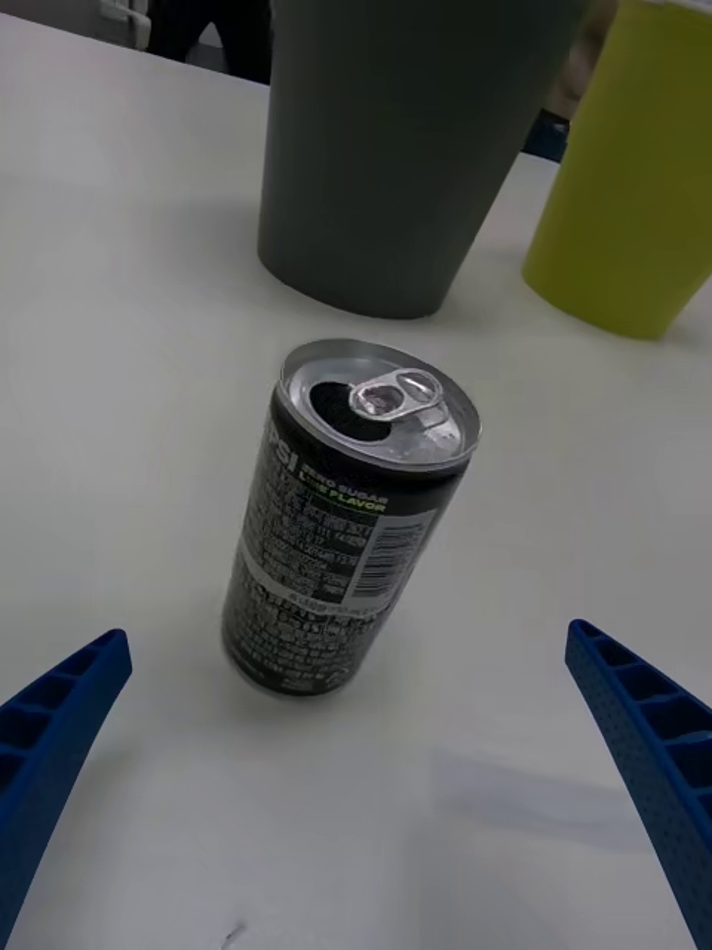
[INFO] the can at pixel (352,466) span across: 1.9 inches
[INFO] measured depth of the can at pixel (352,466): 5.2 inches
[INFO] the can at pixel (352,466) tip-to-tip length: 4.6 inches
